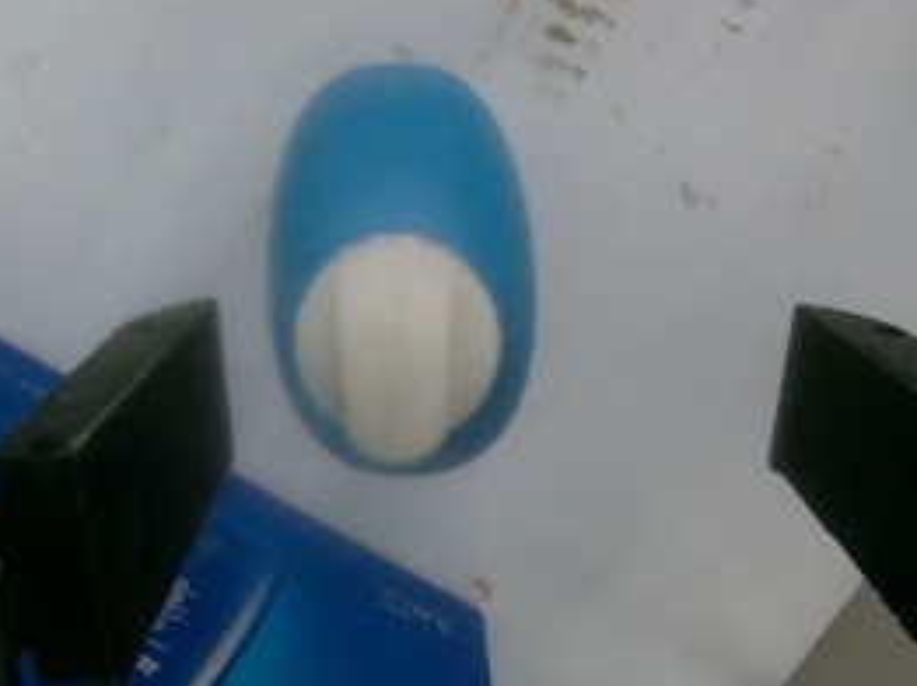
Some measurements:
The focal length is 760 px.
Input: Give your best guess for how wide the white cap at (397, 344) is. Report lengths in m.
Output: 0.033
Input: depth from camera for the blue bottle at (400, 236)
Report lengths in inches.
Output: 4.8
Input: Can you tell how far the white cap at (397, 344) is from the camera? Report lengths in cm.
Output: 11.3
